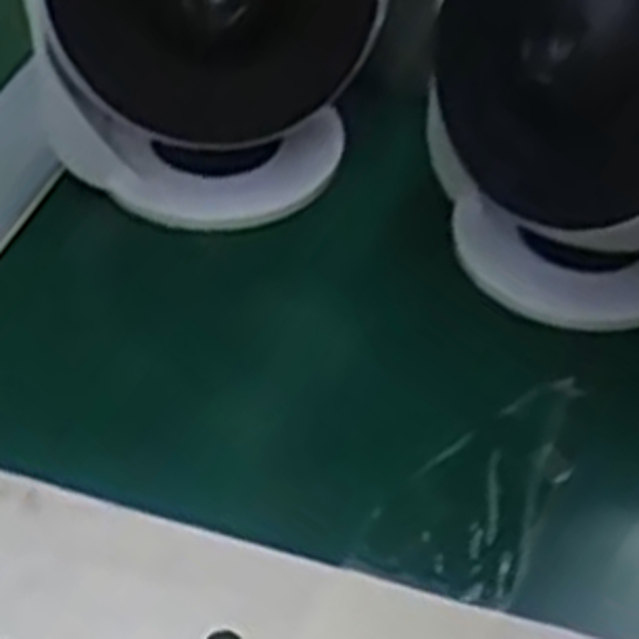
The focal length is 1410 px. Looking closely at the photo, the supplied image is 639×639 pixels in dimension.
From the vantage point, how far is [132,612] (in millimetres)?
361

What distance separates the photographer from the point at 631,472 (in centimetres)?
41.4

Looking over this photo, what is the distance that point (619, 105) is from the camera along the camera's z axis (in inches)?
15.33

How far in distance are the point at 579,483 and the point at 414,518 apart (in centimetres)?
5.1

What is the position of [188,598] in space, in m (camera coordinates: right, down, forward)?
(-0.034, 0.073, 0.366)

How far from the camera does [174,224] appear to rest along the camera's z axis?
0.48 metres

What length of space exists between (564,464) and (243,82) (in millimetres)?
151

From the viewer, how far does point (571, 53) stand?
15.46 inches

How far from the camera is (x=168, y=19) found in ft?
1.40

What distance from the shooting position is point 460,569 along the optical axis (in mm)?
373

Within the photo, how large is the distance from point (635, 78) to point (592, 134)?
0.02 meters

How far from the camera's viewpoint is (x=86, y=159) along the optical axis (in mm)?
473

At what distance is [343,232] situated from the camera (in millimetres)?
463

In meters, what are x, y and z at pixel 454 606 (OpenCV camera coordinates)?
(0.035, 0.076, 0.364)

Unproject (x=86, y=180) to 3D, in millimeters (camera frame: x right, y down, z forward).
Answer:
(-77, -45, 477)
